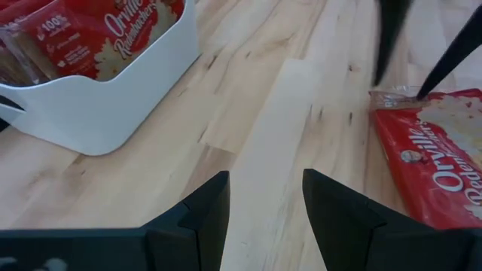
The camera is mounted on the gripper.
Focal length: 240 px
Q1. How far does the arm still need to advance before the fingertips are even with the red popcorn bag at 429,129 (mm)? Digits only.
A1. 84

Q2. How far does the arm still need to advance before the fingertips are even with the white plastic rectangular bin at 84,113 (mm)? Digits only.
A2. 70

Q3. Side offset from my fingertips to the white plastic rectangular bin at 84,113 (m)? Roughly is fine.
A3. left: 0.12

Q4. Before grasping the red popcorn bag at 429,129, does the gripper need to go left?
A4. no

